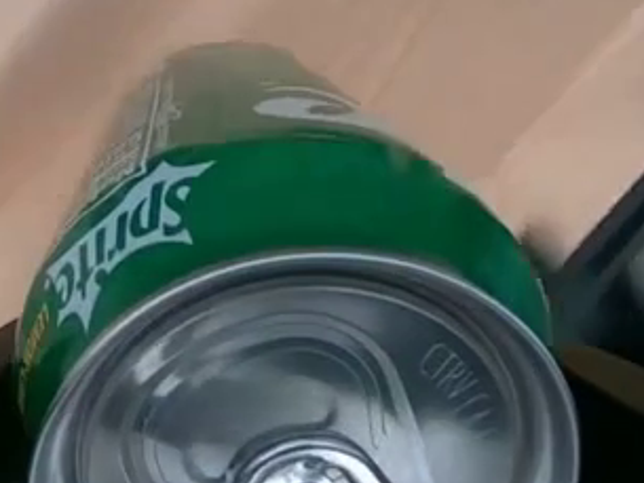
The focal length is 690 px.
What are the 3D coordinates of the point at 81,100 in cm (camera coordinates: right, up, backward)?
(-7.3, 4.3, -19.8)

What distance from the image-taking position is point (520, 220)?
25.0cm

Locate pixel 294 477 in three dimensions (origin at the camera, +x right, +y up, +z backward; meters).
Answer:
(-0.003, -0.024, -0.071)

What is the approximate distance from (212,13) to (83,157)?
0.06 m

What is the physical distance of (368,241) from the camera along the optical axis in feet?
0.22

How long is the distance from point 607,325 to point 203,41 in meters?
0.18

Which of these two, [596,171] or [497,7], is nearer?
[497,7]

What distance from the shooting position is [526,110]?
24.1cm

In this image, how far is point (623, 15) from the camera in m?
0.24

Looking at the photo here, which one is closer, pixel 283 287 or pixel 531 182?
pixel 283 287

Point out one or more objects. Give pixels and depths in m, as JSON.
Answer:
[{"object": "green cylindrical metal soda can", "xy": [288, 365], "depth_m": 0.069}]

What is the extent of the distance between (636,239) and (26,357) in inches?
9.47

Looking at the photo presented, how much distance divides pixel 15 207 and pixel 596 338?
0.682 feet

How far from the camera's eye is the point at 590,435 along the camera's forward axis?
81mm

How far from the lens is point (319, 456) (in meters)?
0.07

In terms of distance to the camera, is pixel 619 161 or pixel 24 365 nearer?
pixel 24 365

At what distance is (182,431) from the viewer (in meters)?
0.07

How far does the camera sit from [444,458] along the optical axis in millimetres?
77
